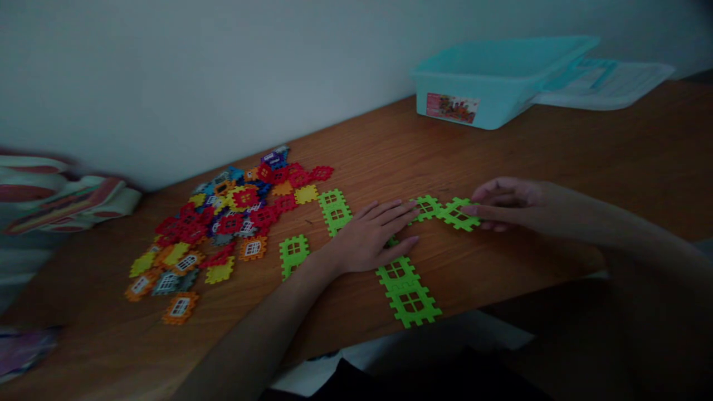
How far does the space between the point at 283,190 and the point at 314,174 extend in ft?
0.287

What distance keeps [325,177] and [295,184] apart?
7.4cm

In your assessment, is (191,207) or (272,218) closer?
(272,218)

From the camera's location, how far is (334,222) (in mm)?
310

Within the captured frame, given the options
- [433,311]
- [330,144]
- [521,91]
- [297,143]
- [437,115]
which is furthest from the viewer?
[297,143]

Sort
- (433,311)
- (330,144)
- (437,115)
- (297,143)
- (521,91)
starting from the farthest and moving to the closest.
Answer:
1. (297,143)
2. (330,144)
3. (437,115)
4. (521,91)
5. (433,311)

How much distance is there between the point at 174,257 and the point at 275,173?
303 millimetres

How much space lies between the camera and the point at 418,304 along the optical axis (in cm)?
20.8

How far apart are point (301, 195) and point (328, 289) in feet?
0.765

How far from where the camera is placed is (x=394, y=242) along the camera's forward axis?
0.853ft

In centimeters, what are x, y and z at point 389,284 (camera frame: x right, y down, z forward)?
(5.0, 15.7, 23.0)

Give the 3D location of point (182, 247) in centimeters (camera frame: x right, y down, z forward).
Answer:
(-35.0, 14.3, 35.7)

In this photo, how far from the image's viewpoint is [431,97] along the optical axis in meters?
0.375

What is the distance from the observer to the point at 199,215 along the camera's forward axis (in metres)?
0.410

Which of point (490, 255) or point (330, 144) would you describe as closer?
point (490, 255)

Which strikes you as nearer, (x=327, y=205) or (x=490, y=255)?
(x=490, y=255)

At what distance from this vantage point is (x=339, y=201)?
33.9 cm

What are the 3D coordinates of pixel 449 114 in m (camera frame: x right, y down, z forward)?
(0.215, -0.234, 0.379)

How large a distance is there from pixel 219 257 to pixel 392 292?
32.0 centimetres

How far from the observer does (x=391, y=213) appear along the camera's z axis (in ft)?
0.873

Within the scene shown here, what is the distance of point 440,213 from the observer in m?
0.252

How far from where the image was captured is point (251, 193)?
0.391 metres

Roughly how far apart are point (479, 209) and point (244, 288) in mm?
384
